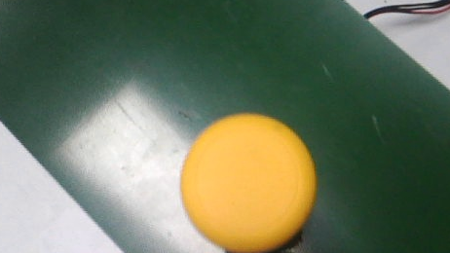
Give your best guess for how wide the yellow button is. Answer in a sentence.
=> I'd say 3.2 cm.
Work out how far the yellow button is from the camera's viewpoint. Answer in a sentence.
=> The depth is 11.0 cm.
